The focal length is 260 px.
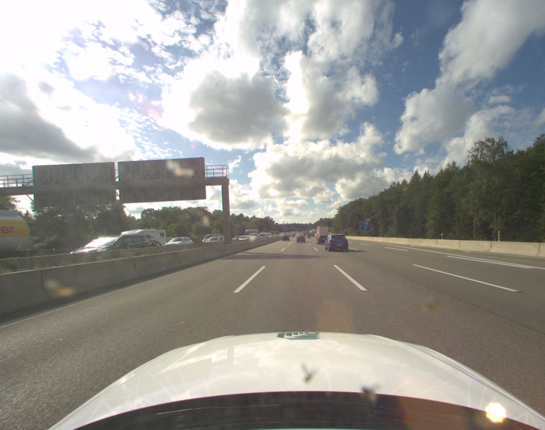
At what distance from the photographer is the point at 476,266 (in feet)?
34.5

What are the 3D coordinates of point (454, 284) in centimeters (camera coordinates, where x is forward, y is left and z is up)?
(696, -527, -198)

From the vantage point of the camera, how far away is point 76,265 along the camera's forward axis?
7.75 m

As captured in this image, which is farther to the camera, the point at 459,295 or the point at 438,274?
the point at 438,274

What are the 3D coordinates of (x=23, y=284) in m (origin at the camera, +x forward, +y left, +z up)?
(6.28, 5.54, -1.56)

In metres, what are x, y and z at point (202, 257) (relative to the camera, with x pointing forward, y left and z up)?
(16.68, 4.31, -2.68)

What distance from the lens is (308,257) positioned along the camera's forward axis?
1733cm

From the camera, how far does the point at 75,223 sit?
4755 centimetres

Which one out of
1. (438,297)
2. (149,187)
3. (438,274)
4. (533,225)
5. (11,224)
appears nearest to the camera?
(438,297)

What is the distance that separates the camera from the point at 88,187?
27.1 metres

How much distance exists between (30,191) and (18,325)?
97.4 ft

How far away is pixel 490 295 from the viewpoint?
562cm

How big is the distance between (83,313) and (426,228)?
8035 cm

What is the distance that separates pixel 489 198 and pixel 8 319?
6073cm

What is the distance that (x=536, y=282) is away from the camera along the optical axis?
675cm

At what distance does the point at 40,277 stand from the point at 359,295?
25.4 ft

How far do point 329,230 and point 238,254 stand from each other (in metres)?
58.9

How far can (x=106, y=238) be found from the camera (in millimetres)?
49756

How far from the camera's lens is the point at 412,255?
1617 centimetres

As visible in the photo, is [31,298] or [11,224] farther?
[11,224]

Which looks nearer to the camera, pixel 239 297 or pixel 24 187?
pixel 239 297

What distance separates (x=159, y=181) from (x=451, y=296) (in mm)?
26130

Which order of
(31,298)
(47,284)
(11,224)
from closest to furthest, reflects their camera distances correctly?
(31,298) < (47,284) < (11,224)
